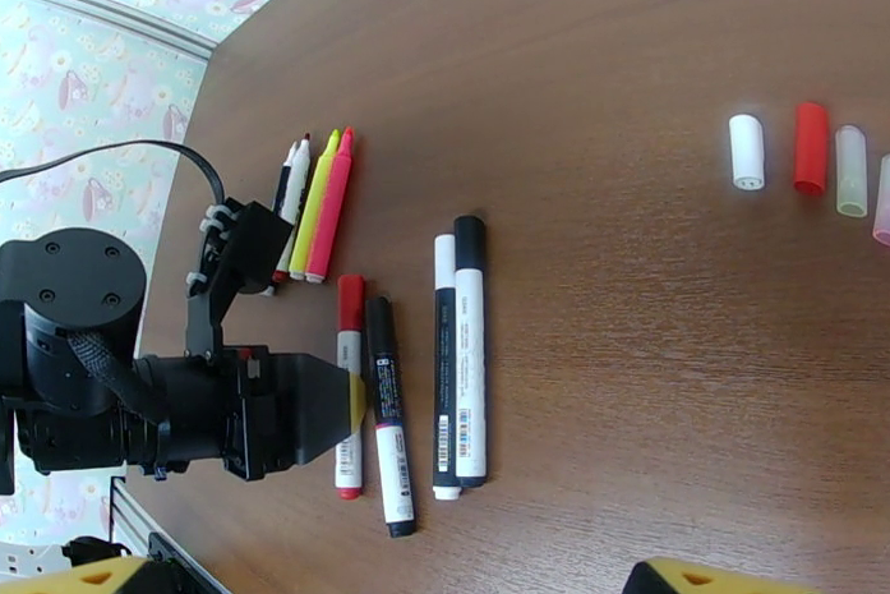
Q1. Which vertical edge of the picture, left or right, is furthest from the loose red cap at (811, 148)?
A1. Left.

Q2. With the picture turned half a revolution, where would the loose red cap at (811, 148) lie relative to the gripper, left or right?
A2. Left.

